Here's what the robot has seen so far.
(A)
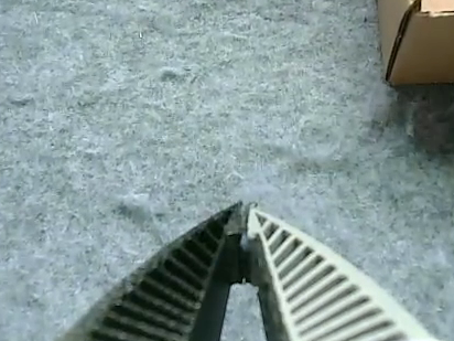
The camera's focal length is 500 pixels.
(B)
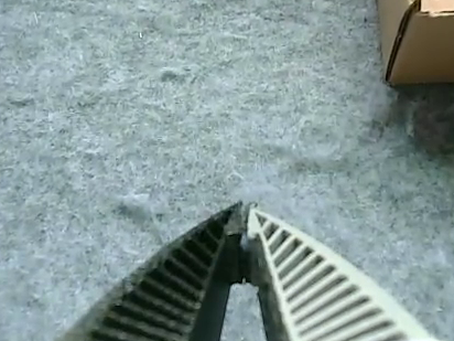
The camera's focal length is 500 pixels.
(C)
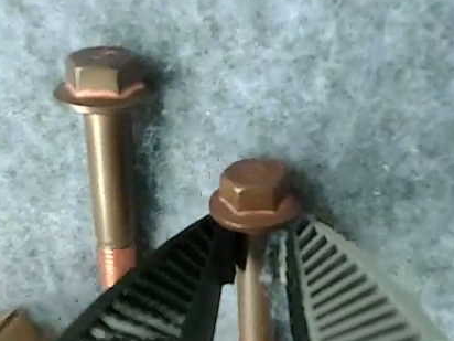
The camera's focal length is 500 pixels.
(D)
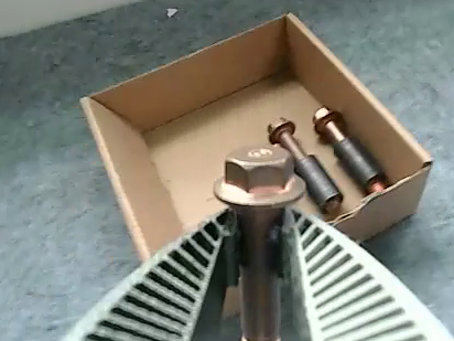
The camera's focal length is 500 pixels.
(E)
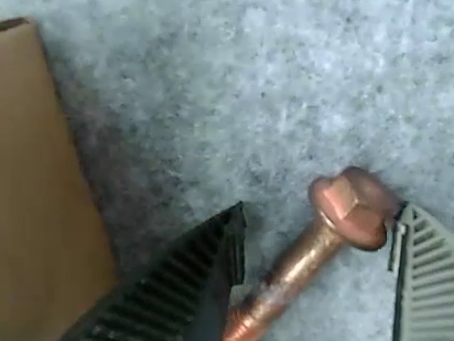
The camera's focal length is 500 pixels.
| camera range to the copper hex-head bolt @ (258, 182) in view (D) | 11.4 cm |
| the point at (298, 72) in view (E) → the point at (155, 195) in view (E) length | 4.7 cm |
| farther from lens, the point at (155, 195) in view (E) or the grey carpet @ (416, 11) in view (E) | The point at (155, 195) in view (E) |
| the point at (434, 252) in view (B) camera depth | 15.7 cm |
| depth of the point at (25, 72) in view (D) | 42.0 cm |
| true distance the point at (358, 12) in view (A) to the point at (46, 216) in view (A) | 13.8 cm |
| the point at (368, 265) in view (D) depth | 9.9 cm |
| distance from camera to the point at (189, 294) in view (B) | 10.0 cm |
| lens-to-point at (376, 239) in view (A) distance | 16.2 cm |
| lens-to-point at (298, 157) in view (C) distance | 11.4 cm |
